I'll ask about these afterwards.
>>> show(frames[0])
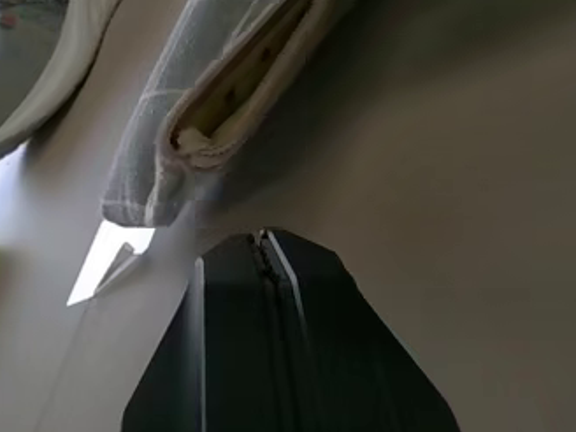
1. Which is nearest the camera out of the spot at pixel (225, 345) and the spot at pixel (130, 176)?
spot at pixel (225, 345)
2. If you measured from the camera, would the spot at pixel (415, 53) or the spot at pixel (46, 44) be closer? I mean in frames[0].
spot at pixel (415, 53)
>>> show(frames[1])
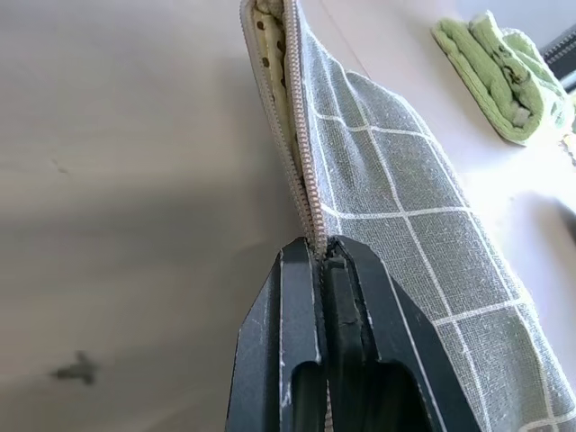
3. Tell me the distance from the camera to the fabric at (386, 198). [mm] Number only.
133
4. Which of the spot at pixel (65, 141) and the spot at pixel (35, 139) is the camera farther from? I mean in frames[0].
spot at pixel (35, 139)
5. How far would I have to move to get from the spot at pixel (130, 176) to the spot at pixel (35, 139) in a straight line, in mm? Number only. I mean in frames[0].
298
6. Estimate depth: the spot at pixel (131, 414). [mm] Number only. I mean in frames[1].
84
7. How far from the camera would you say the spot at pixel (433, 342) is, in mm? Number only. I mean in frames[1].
62
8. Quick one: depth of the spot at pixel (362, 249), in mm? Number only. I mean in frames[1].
82
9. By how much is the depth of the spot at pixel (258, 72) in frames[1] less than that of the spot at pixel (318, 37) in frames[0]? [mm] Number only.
66
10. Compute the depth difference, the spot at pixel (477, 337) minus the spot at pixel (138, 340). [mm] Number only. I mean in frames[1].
23
